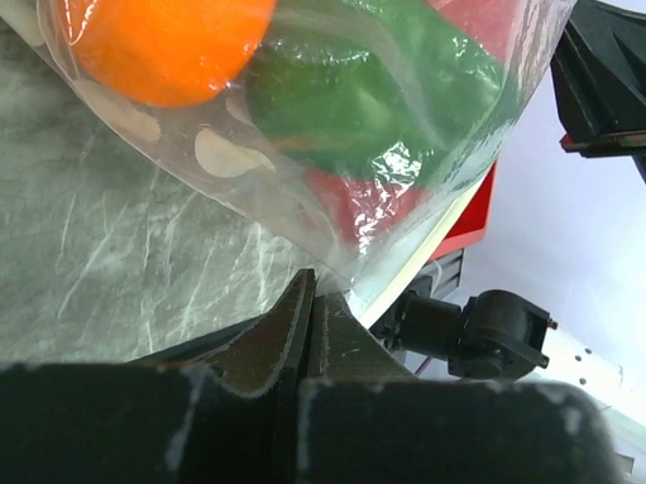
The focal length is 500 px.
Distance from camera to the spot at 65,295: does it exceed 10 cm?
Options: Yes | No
Yes
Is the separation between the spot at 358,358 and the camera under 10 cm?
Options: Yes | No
Yes
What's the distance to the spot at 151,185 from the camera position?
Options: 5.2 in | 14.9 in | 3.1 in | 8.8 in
8.8 in
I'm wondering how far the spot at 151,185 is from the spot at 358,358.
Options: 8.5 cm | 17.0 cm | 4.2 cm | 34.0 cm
17.0 cm
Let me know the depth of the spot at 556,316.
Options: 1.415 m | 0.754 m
0.754 m
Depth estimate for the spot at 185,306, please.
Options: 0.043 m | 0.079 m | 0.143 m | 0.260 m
0.260 m
